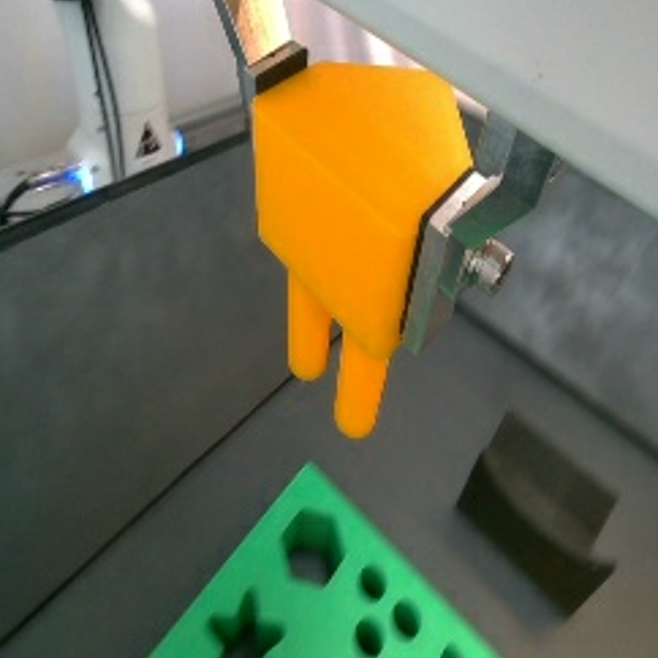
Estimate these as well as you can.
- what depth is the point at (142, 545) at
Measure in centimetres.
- approx. 37.8 cm
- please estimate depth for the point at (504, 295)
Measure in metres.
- approx. 0.599 m
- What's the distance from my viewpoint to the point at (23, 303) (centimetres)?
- approx. 33.8 cm
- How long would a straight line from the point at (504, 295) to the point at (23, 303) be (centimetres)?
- approx. 55.9 cm
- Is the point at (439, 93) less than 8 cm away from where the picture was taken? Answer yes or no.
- no
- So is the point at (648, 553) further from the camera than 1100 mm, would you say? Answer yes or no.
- no
